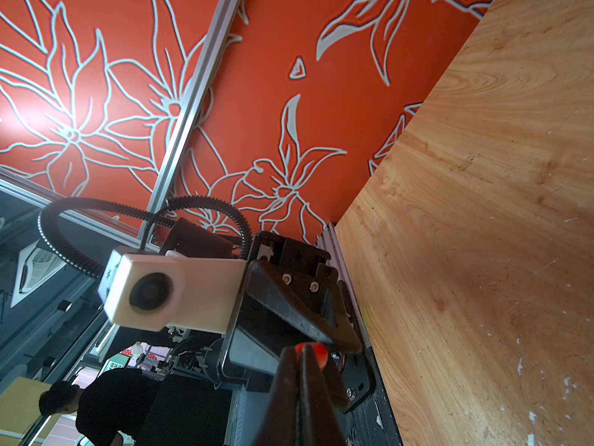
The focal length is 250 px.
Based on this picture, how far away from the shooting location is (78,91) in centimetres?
53.7

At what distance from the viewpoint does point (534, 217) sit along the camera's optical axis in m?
0.245

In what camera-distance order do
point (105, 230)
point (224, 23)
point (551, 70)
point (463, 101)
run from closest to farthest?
point (551, 70)
point (463, 101)
point (224, 23)
point (105, 230)

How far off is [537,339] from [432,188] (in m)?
0.234

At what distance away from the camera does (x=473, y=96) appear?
1.292 ft

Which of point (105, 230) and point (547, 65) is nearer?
point (547, 65)

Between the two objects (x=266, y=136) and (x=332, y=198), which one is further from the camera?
(x=332, y=198)

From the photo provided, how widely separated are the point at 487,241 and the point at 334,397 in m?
0.251

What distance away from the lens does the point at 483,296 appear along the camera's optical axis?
25.7 cm

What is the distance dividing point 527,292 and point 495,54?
36.6cm

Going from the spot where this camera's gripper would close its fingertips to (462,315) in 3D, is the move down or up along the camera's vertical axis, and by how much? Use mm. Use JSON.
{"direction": "down", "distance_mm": 44}

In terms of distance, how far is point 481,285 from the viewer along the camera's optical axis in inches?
10.37

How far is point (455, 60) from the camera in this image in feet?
1.583

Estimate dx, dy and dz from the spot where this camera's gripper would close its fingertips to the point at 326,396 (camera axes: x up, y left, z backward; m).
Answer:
(0.004, -0.007, 0.026)

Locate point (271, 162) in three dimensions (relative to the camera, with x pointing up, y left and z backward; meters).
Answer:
(0.142, 0.065, -0.626)

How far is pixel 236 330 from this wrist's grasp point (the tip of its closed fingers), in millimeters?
70

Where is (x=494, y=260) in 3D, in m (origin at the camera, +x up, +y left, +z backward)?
(-0.037, -0.209, -0.262)

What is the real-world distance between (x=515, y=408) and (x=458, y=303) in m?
0.094

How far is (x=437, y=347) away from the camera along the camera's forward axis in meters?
0.277

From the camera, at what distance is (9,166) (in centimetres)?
60.4

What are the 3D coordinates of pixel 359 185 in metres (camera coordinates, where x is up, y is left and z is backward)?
(0.094, -0.166, -0.662)

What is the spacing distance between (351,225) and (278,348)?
1.531ft

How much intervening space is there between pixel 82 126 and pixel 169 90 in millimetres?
224

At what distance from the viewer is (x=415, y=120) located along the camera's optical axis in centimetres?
52.0

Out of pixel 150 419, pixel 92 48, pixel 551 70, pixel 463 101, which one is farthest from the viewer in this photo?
pixel 150 419

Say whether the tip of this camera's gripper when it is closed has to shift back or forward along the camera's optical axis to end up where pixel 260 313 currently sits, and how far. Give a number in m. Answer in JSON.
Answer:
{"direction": "forward", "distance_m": 0.065}

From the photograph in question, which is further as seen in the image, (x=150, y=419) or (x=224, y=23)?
(x=150, y=419)
